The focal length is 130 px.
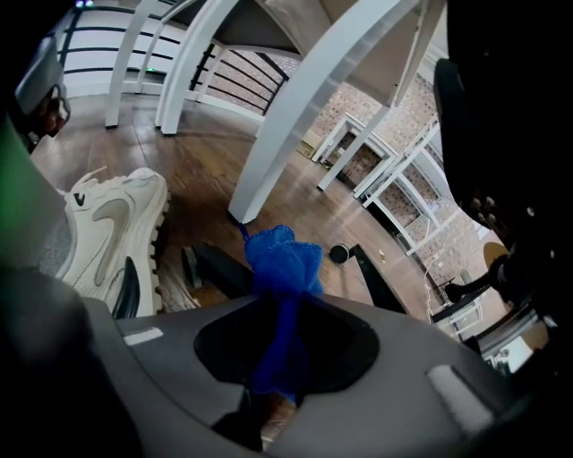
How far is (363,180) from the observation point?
6.433 feet

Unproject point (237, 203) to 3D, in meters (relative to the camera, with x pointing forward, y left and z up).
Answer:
(0.273, 0.107, 0.045)

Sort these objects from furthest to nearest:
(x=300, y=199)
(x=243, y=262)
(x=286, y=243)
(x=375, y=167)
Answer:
(x=375, y=167) > (x=300, y=199) > (x=243, y=262) > (x=286, y=243)

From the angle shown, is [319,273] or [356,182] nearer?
[319,273]

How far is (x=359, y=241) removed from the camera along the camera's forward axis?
681mm

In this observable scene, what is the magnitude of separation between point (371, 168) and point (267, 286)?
2397 mm

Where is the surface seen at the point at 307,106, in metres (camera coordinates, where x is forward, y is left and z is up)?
(0.149, -0.026, 0.163)

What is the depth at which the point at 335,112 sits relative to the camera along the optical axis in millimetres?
1764

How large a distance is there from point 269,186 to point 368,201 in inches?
64.43

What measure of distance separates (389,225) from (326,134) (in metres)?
1.86

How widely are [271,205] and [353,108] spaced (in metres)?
2.42

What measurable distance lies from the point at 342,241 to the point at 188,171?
61.1cm

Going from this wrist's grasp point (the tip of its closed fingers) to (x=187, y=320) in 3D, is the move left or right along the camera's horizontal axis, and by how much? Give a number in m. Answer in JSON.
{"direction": "left", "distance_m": 0.040}

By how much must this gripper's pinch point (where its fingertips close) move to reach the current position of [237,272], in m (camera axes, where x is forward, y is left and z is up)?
(0.016, 0.042, 0.007)

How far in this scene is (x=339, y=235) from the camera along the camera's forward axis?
577 mm

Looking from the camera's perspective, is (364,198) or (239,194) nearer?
(239,194)

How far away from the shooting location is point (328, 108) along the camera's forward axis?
178.1 centimetres

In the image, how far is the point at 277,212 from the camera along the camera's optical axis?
1.404 feet

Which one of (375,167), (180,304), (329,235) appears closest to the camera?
(180,304)

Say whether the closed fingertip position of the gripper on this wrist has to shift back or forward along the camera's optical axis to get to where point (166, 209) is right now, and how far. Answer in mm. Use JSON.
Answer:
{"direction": "forward", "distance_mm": 51}

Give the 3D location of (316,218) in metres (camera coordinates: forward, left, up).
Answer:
(0.556, -0.118, 0.026)

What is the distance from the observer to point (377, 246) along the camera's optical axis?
830 millimetres

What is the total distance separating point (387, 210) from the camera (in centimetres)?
148.6

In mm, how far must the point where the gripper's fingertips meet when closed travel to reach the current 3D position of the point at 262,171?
184

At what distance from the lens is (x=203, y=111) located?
0.83 meters

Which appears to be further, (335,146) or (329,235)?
(335,146)

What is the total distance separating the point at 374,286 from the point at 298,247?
25.2 cm
